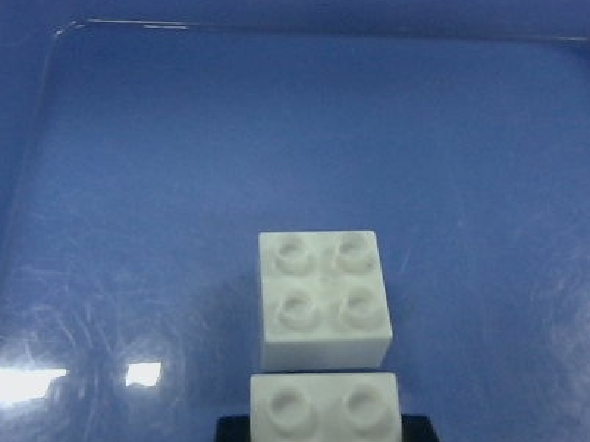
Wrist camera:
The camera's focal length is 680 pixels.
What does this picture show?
Two pale studded toy building blocks are seen close together over a blue surface, one of them at the bottom edge between dark gripper fingers.

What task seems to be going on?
A gripper seems to be bringing one building block up to another, perhaps to stack them.

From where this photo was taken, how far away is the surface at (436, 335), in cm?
19.3

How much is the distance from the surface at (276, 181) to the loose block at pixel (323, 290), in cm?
5.5

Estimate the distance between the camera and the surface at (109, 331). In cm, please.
18.5

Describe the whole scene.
A smooth, shiny blue surface with a raised or rounded border fills most of the view, with bright reflections at the lower left. A pale block with four round studs sits near the lower middle. Just below it, a second pale studded block is partly cut off by the bottom edge, with dark gripper parts on either side.

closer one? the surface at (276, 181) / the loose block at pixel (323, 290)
loose block at pixel (323, 290)

